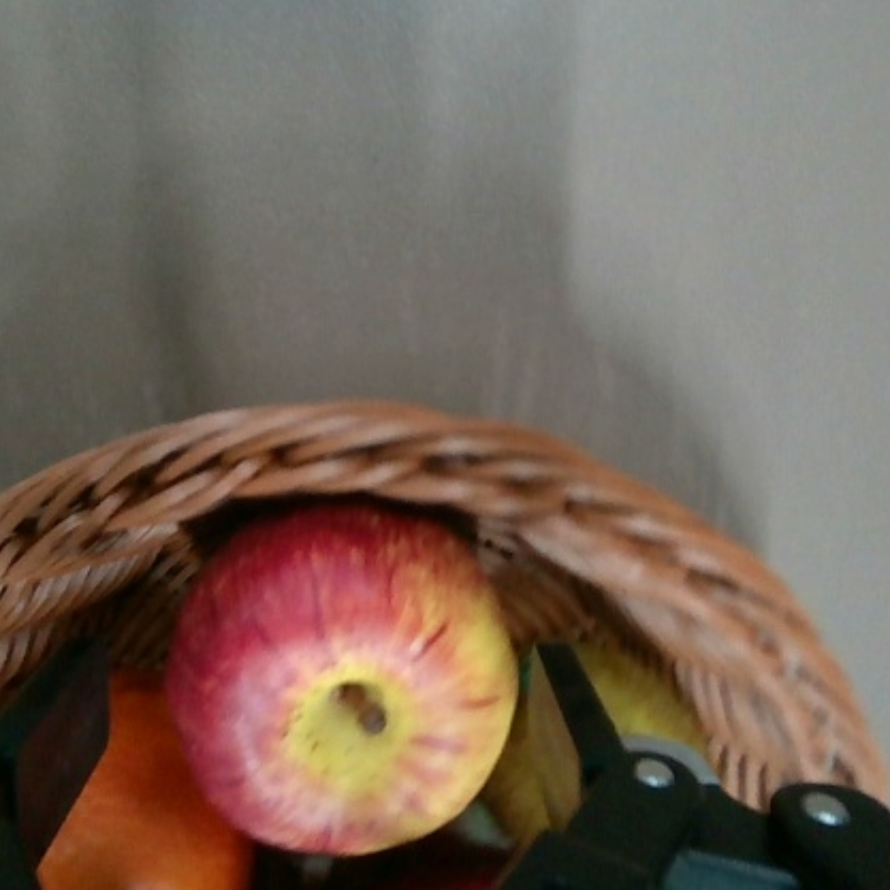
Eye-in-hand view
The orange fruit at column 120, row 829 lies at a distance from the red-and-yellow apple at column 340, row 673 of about 5.8 cm.
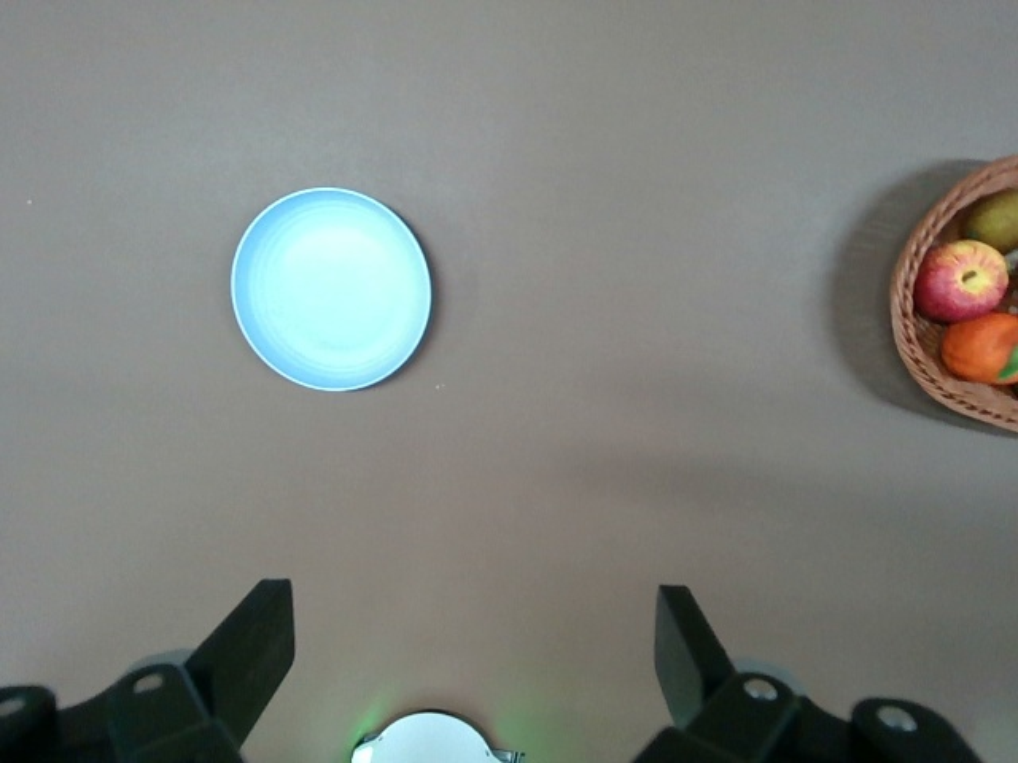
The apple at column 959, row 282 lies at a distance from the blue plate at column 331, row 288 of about 58.6 cm.
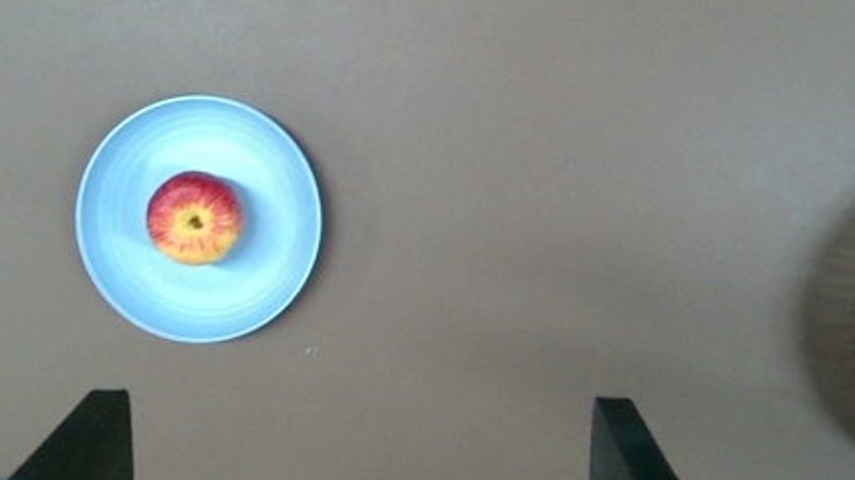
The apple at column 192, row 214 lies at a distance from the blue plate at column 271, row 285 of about 9.7 cm.
